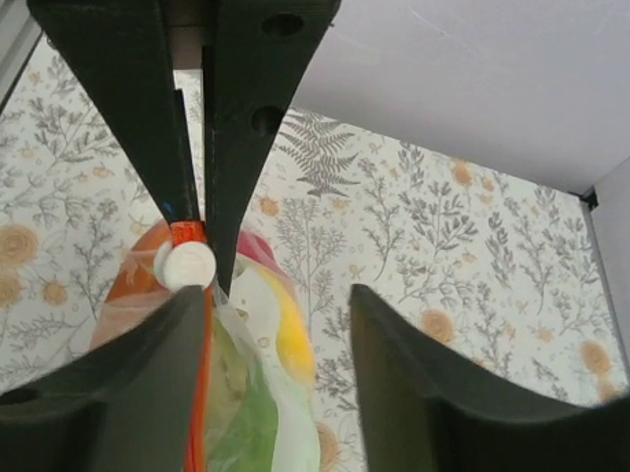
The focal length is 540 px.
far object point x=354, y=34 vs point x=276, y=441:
point x=354, y=34
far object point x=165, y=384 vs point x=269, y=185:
point x=269, y=185
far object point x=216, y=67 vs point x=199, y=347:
point x=199, y=347
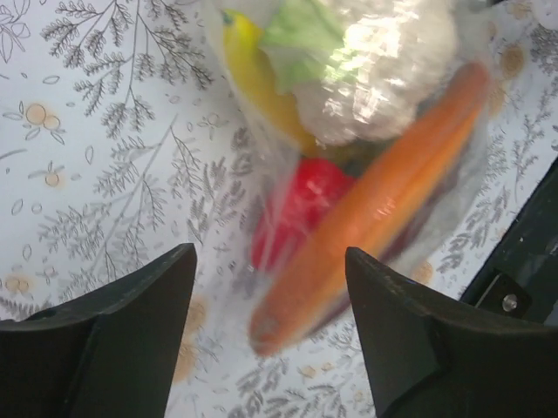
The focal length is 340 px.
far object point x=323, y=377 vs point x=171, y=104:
point x=323, y=377
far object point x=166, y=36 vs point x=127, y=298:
point x=166, y=36
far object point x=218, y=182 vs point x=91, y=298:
point x=218, y=182
